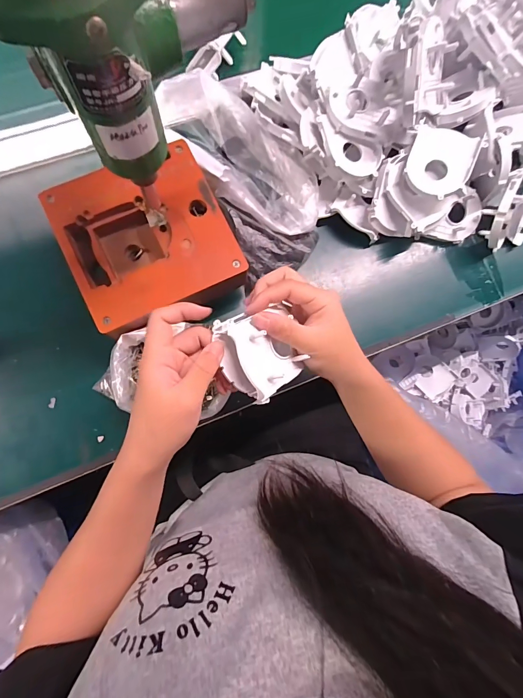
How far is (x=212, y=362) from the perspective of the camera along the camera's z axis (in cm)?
26.1

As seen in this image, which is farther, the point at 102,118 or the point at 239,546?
the point at 239,546

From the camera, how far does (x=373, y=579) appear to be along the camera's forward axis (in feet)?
0.640

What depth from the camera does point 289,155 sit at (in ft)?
1.273

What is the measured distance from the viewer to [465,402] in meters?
0.733

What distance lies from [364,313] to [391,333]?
3.9cm

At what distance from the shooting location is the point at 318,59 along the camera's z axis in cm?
35.5

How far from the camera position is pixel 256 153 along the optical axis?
0.397 meters

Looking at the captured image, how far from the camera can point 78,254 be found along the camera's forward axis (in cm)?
32.8

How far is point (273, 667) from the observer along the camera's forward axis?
7.87 inches

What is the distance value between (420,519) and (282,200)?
326mm

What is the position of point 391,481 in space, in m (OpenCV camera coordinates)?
(0.139, 0.141, 0.362)

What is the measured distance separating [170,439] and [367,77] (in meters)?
0.436

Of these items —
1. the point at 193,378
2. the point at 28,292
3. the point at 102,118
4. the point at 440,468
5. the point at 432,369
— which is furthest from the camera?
the point at 432,369

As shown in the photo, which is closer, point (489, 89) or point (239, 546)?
point (239, 546)

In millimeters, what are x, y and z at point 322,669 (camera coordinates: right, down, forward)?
(35, 183, 195)

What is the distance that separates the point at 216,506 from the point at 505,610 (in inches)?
9.56

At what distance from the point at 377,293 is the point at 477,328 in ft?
1.338

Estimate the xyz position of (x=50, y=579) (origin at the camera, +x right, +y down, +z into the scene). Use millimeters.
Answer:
(-170, 187, 276)

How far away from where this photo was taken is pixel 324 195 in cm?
41.2

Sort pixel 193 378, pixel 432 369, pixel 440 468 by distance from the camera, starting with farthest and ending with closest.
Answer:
1. pixel 432 369
2. pixel 440 468
3. pixel 193 378

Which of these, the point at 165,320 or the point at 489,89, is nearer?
the point at 165,320

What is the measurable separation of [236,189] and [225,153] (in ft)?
0.280
